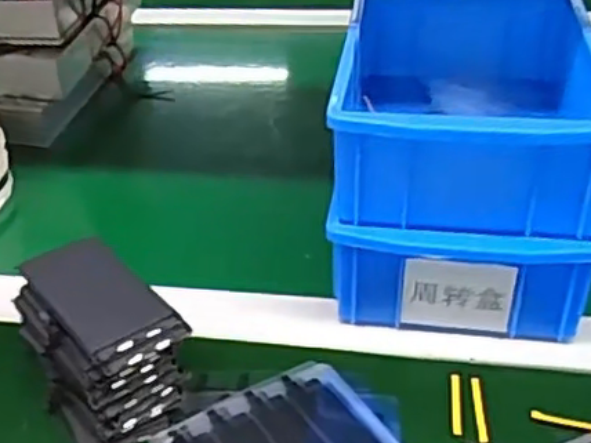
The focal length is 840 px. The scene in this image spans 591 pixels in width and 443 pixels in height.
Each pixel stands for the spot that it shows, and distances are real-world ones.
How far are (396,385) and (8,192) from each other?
31.8cm

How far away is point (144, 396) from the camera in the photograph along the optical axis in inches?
15.16

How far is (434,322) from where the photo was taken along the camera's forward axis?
452 mm

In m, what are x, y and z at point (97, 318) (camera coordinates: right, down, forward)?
(-0.092, 0.045, 0.385)

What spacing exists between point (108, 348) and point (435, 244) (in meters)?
0.163

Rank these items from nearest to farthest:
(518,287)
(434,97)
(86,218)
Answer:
(518,287) < (434,97) < (86,218)

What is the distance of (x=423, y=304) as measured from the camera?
0.442 m

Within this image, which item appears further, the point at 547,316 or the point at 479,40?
the point at 479,40

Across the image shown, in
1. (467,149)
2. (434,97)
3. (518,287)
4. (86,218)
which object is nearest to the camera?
(467,149)

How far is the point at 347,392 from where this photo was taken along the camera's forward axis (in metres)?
0.411

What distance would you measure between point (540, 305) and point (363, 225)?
98 millimetres

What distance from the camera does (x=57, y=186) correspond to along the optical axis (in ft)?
2.443

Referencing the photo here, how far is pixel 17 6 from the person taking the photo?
2.032 feet

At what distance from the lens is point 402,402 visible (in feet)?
1.347

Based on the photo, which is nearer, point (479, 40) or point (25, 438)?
point (25, 438)

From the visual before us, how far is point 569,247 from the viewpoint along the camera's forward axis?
16.15 inches

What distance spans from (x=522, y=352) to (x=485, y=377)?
0.028 m

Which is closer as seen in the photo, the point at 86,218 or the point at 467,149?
the point at 467,149

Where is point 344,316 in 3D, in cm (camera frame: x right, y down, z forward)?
(2.6, 5.1, 45.1)

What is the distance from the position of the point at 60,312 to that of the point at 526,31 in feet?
1.135

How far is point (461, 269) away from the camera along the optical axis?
42.6cm

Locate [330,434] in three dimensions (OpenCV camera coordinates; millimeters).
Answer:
(16, 97, 387)

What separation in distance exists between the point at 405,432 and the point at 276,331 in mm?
96
